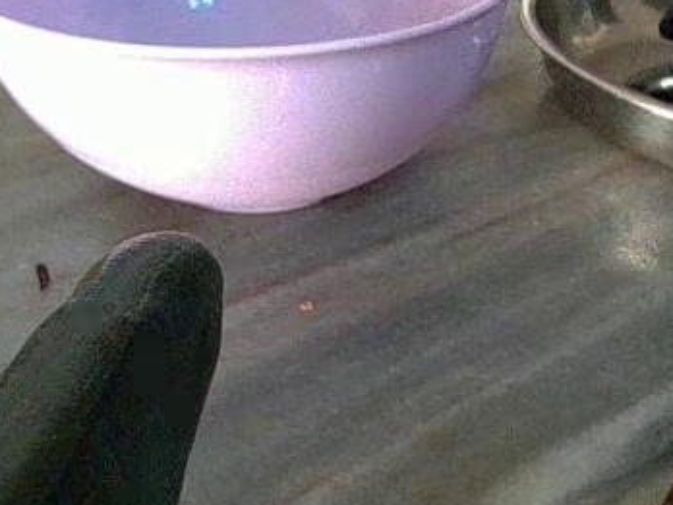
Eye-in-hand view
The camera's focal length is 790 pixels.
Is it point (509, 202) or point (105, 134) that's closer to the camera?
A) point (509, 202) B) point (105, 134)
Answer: B
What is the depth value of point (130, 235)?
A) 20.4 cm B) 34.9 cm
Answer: A
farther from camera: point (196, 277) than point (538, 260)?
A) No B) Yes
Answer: A
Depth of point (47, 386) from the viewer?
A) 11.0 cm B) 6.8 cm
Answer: B
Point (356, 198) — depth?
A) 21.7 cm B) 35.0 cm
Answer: A
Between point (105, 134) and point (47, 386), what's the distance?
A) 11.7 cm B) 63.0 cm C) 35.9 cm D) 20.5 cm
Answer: A
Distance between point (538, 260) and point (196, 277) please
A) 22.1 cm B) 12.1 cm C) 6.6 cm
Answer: B
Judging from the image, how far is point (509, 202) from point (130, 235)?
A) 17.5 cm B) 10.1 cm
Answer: B
